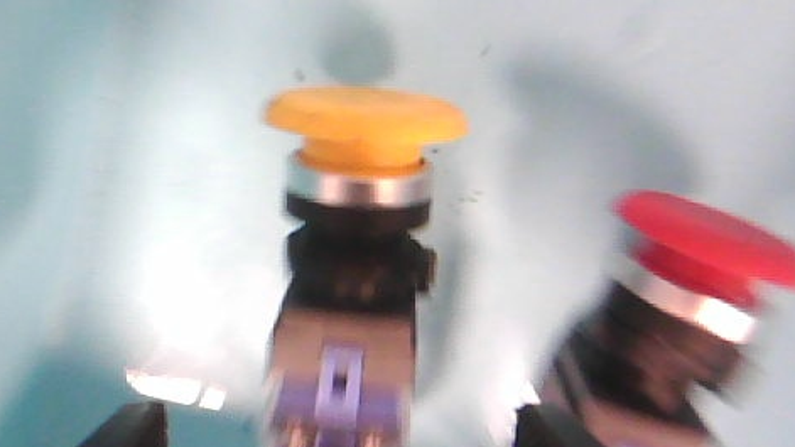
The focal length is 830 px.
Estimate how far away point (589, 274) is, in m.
0.203
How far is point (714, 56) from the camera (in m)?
0.189
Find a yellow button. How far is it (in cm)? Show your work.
Pixel: (360, 130)
Opposite edges: (287, 130), (465, 130)
Size in the image = 465 - 287 = 178 px
Actual size ~ 3.5 cm
Distance = focal length * actual size / size in the image = 830 * 3.5 / 178 = 16.3 cm
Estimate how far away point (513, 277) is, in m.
0.204
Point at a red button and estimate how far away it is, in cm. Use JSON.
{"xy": [701, 248], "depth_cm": 15.2}
